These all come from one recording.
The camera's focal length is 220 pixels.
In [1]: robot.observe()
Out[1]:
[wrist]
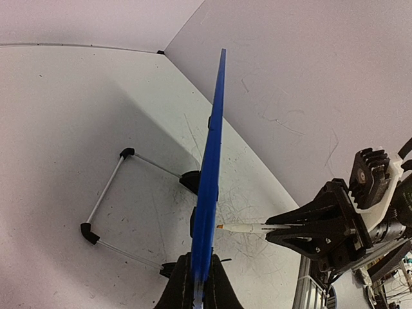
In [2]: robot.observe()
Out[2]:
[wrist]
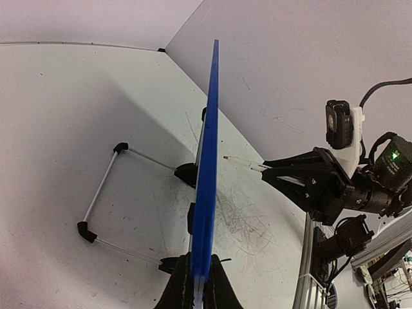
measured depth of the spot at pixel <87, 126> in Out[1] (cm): 29.9
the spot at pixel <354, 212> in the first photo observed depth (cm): 18.8
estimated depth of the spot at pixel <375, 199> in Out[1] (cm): 15.0
